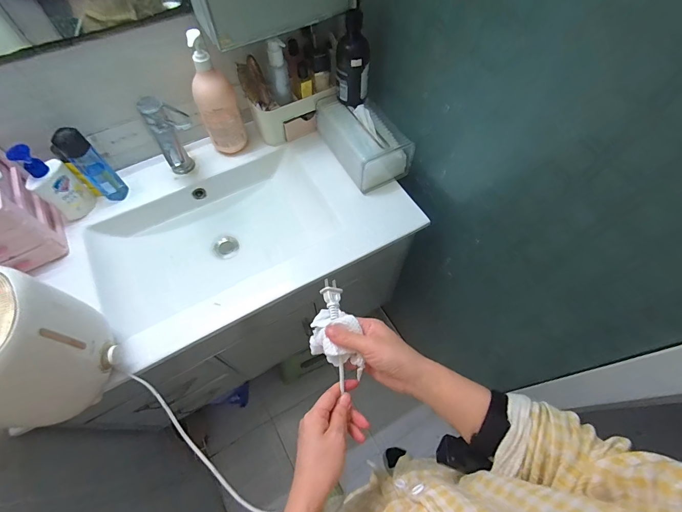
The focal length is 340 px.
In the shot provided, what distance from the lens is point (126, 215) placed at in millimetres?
724

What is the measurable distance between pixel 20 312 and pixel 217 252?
0.43 meters

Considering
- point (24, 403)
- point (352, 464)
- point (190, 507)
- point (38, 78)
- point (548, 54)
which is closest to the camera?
point (548, 54)

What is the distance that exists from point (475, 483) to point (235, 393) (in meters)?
1.14

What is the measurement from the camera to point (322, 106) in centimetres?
75.8

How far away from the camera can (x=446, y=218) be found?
2.372ft

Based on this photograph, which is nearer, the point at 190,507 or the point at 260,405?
the point at 190,507

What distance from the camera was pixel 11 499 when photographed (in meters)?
0.48

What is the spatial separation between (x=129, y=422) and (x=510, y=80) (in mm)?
1048

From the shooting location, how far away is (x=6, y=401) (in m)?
0.41

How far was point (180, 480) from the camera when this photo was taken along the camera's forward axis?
896 mm

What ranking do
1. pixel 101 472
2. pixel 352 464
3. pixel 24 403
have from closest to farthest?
pixel 24 403
pixel 101 472
pixel 352 464

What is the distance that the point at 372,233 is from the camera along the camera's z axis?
73.5 centimetres

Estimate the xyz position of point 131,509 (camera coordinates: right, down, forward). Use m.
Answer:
(-0.438, 0.530, 0.710)

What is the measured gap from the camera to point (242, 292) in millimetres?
744

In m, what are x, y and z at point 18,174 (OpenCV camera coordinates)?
(-0.601, -0.152, 0.633)

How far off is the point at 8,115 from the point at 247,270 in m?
0.50

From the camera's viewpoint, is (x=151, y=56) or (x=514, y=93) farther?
(x=151, y=56)

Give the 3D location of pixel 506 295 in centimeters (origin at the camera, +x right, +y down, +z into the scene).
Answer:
(32.9, 7.9, 67.6)

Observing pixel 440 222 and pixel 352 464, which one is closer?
pixel 440 222

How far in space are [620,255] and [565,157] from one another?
0.14 meters

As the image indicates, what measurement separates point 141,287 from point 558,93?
2.551 feet

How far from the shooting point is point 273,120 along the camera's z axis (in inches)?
29.29
